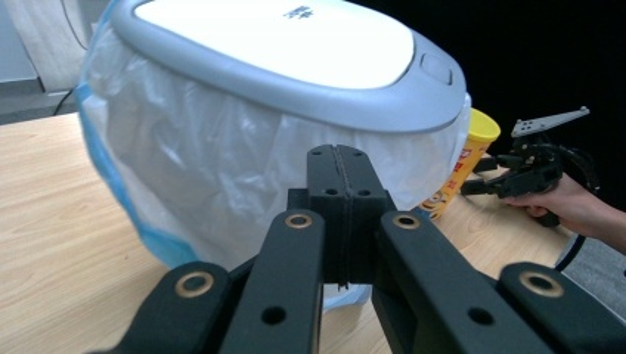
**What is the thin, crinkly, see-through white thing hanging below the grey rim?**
A plastic bag or liner

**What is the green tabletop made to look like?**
It's not green; it's light tan wood.

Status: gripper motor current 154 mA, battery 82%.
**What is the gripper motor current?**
The gripper motor current is 154 mA.

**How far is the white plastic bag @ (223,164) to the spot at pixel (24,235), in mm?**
307 mm

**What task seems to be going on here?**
Someone seems to be using hand-held grippers to handle items on a table, perhaps a yellow container by a lined bin.

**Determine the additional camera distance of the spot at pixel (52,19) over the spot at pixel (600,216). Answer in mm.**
1458 mm

